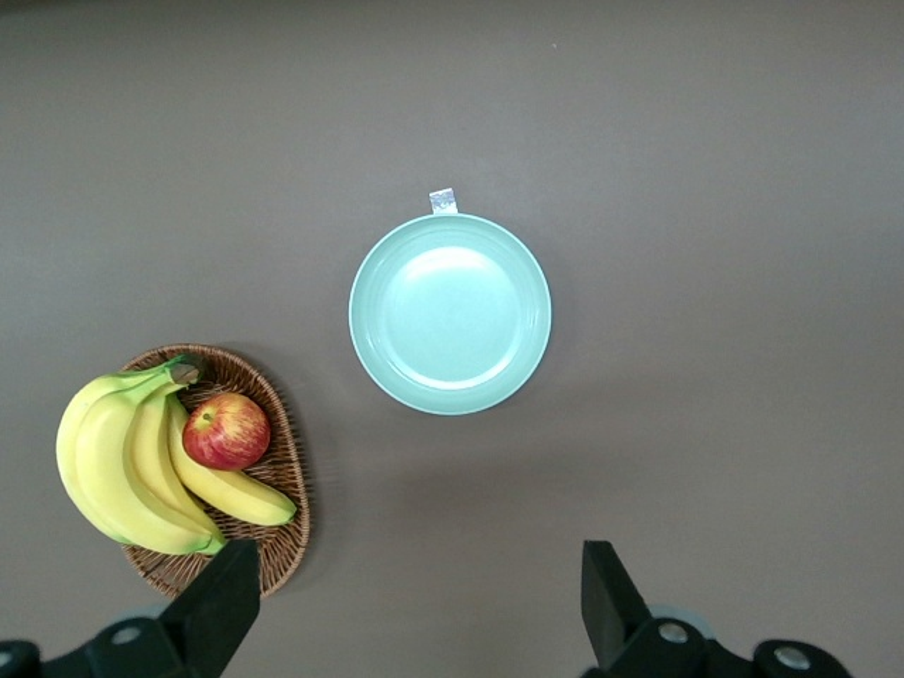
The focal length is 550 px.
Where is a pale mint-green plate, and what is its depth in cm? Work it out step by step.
Position in the image: (449, 307)
Edges: (349, 314), (550, 314)
Size in pixels = 550 - 349 = 201 px
Real size: about 19.5 cm
Distance from the camera = focal length * real size / size in pixels = 550 * 19.5 / 201 = 53.4 cm
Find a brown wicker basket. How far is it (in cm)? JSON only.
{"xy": [280, 544], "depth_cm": 57.0}
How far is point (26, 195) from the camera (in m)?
0.56
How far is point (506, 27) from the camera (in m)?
0.53
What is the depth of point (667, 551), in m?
0.58
